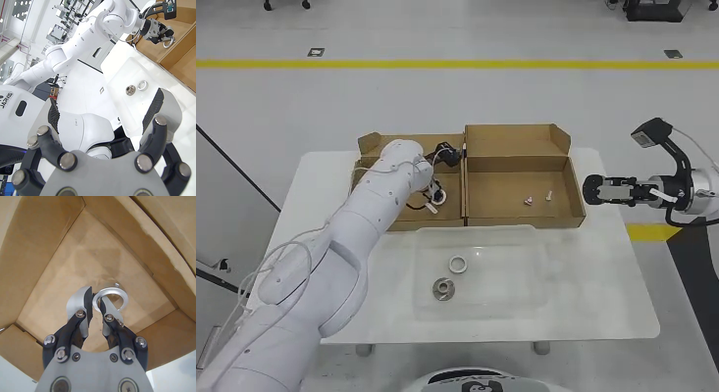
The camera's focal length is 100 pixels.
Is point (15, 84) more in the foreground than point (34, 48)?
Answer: yes
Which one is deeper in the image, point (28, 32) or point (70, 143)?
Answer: point (28, 32)
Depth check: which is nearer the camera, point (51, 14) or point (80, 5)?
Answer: point (80, 5)
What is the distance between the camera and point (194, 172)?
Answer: 0.23 metres
